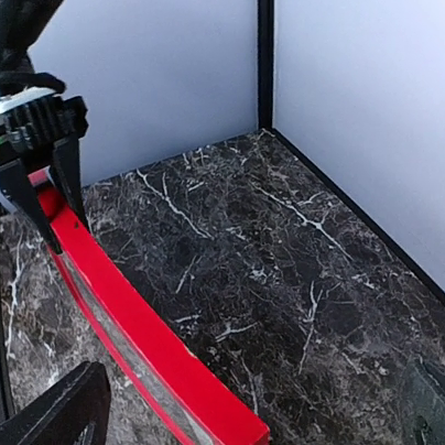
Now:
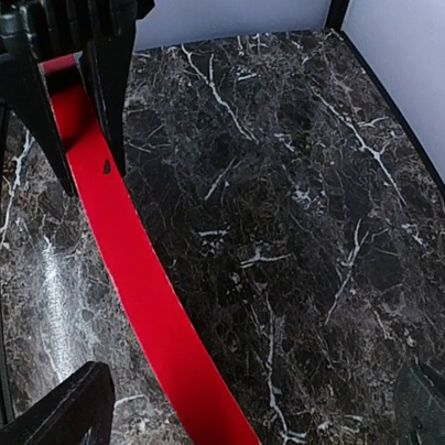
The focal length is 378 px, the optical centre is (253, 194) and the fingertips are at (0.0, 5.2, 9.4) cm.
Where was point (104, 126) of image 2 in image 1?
[71, 203]
